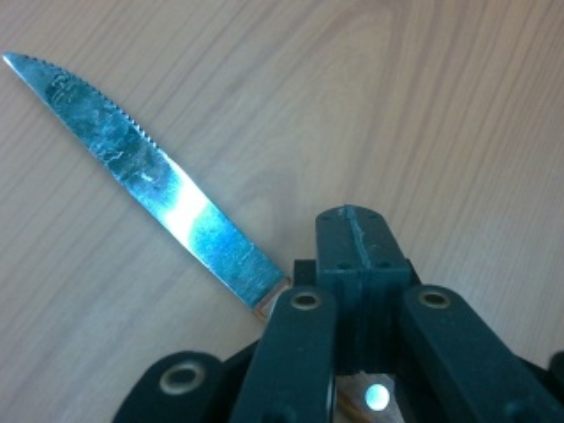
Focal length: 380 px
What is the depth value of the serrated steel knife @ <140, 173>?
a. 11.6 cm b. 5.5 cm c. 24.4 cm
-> a. 11.6 cm
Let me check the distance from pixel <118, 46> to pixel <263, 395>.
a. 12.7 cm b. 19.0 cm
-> a. 12.7 cm
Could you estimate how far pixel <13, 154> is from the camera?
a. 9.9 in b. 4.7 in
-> b. 4.7 in
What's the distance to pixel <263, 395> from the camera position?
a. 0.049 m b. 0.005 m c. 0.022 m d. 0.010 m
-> a. 0.049 m
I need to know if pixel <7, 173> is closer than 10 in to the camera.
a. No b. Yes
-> b. Yes
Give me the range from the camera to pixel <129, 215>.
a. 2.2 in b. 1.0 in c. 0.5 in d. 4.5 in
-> d. 4.5 in
